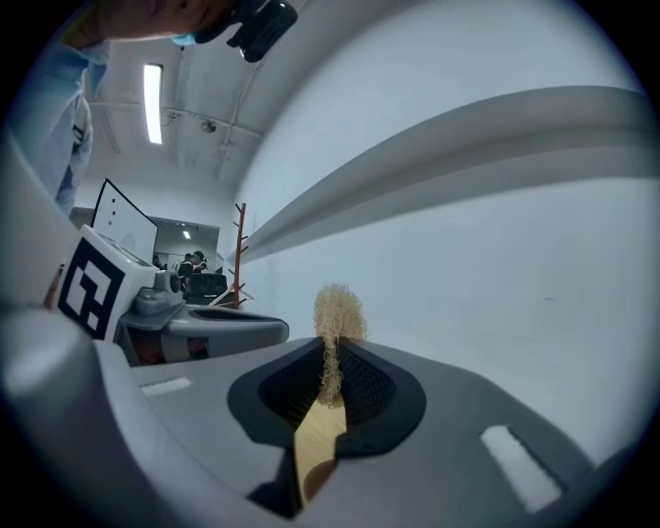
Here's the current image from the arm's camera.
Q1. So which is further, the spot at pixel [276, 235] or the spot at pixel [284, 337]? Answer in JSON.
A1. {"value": "spot at pixel [276, 235]"}

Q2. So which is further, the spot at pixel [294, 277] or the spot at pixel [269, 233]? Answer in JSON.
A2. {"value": "spot at pixel [269, 233]"}

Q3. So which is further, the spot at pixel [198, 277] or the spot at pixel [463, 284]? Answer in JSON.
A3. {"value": "spot at pixel [198, 277]"}

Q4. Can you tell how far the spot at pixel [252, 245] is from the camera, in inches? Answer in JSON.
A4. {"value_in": 61.0}

